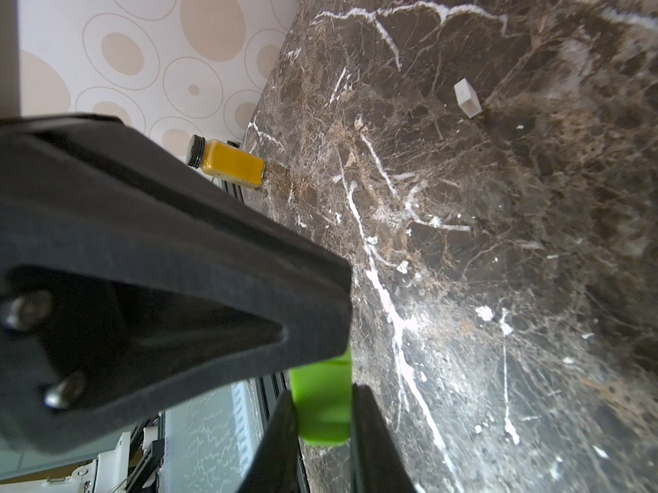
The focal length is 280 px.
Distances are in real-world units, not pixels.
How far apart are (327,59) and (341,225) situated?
0.698 feet

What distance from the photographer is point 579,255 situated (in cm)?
13.6

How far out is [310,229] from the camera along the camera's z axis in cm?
31.4

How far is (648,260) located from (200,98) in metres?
0.633

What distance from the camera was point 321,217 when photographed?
0.301 m

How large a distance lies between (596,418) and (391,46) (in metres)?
0.288

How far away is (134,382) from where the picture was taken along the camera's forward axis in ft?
0.216

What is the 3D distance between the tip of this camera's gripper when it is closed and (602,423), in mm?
124

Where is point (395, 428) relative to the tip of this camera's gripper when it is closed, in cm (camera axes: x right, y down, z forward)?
(4.8, 7.0, 10.0)

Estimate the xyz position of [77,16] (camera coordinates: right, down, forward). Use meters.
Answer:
(-0.381, -0.324, 0.409)

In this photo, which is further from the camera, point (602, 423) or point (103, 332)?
point (602, 423)

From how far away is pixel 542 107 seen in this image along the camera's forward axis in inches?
6.20

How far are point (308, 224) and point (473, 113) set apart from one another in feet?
0.625

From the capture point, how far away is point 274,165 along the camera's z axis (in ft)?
1.363

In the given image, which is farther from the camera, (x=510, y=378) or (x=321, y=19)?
(x=321, y=19)

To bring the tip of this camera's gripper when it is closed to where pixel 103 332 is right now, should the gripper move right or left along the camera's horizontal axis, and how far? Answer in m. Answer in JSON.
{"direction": "left", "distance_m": 0.055}

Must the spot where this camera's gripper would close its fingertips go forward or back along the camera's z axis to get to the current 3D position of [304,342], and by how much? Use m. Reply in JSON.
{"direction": "back", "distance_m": 0.032}

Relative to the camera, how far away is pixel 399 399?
0.647ft

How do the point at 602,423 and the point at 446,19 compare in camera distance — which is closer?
the point at 602,423

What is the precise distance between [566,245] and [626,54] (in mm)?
89

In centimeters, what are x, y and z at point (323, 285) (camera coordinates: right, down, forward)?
(-0.1, 0.8, 6.2)

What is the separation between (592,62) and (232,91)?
558 mm

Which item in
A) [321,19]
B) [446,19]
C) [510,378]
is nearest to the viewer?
[510,378]

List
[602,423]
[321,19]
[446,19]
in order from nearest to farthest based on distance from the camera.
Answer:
[602,423] → [446,19] → [321,19]

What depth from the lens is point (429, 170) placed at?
0.207 m

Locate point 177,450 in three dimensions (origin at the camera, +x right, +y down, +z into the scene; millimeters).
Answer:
(-297, 372, 539)

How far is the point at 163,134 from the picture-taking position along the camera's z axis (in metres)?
0.555
